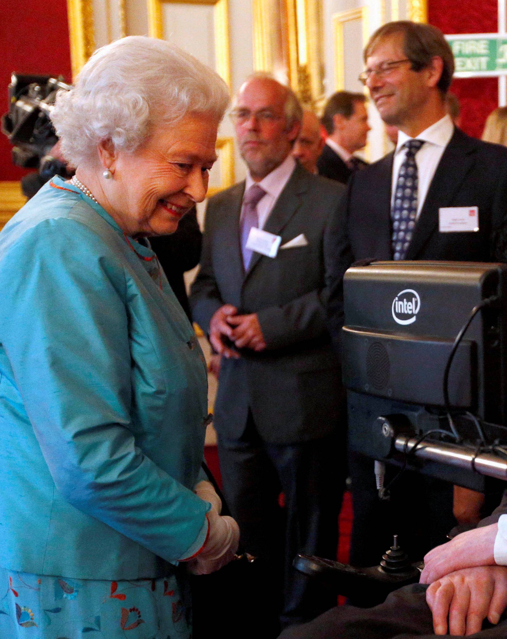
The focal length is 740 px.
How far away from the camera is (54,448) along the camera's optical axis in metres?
1.11

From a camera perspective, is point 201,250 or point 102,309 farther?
point 201,250

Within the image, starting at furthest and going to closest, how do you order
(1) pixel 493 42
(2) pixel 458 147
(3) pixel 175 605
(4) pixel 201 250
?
(1) pixel 493 42, (4) pixel 201 250, (2) pixel 458 147, (3) pixel 175 605

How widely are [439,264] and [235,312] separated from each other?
1610 mm

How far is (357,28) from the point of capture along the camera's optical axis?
612 cm

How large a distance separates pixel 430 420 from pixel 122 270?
533mm

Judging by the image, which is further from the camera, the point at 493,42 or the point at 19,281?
the point at 493,42

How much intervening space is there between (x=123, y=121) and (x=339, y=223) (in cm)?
141

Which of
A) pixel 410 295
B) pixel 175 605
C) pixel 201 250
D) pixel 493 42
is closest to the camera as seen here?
pixel 410 295

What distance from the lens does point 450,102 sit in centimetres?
379

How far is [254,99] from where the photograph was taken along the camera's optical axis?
285 centimetres

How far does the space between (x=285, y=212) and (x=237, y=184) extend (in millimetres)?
336

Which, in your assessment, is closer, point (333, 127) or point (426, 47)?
point (426, 47)

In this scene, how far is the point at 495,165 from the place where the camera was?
224 cm

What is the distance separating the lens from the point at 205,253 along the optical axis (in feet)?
9.56

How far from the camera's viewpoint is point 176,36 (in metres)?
4.73

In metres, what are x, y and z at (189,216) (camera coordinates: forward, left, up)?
(2.49, 0.22, 0.35)

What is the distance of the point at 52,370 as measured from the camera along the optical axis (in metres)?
1.09

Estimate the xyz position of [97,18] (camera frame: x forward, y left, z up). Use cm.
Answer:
(457, 97, 186)

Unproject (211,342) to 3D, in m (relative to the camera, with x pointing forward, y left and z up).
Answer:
(2.69, 0.15, -0.08)

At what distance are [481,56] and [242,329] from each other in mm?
3370

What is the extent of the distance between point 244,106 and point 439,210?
1.00m

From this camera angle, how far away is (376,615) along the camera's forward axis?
1.05 m
